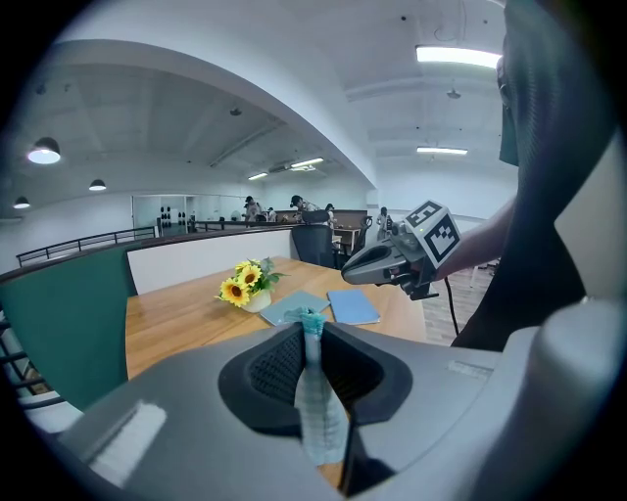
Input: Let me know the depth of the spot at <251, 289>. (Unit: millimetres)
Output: 449
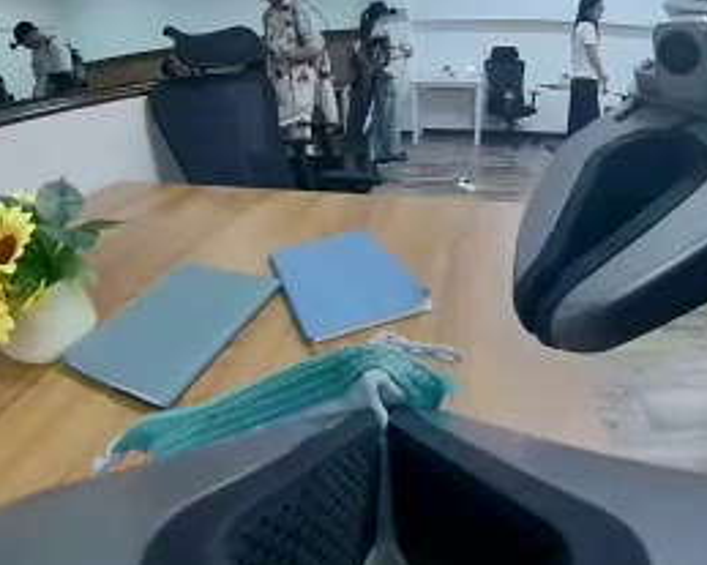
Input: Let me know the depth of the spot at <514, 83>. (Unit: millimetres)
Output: 3668
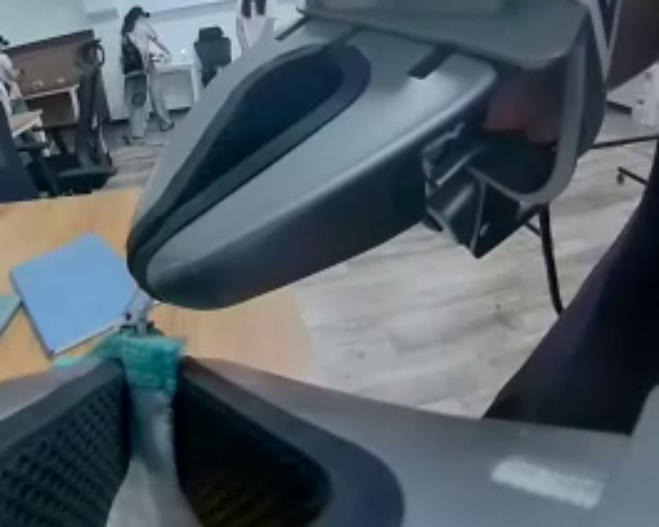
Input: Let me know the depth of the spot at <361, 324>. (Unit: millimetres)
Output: 1561
